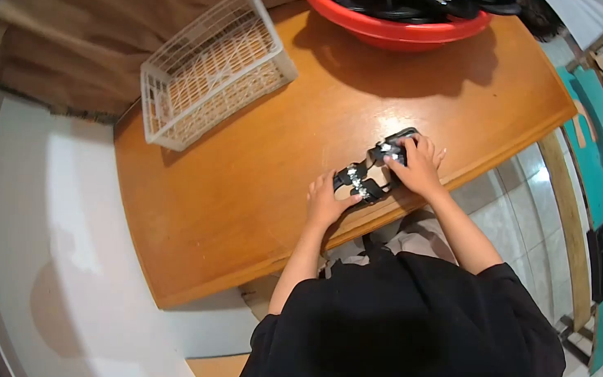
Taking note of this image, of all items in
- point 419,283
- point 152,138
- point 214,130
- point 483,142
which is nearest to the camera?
point 419,283

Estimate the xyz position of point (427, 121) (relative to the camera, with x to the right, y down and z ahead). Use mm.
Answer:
(291, -159, 523)

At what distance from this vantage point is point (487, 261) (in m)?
0.317

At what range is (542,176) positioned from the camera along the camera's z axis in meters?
0.931

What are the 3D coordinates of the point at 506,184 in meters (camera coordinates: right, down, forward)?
(1.097, -0.013, 1.035)

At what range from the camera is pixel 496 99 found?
46.0 cm

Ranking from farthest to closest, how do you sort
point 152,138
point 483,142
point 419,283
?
point 152,138
point 483,142
point 419,283

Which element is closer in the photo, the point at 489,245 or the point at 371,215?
the point at 489,245

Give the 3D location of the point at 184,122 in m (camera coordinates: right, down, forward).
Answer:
(-0.364, -0.196, 0.696)

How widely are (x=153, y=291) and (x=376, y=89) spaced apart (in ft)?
3.123

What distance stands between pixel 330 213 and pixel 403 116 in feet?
0.941

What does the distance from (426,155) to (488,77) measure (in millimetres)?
317

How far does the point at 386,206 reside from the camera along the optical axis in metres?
0.545

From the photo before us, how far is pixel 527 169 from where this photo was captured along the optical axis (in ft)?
3.263

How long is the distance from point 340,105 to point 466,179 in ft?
1.144

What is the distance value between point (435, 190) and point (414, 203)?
0.126 meters

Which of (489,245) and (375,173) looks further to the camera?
(375,173)

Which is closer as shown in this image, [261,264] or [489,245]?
[489,245]

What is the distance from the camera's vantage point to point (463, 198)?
1201mm

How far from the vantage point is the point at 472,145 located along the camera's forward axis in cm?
48.1

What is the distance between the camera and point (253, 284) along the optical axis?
1299 millimetres

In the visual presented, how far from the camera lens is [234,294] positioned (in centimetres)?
128.1

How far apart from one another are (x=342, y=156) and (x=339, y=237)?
0.624 ft
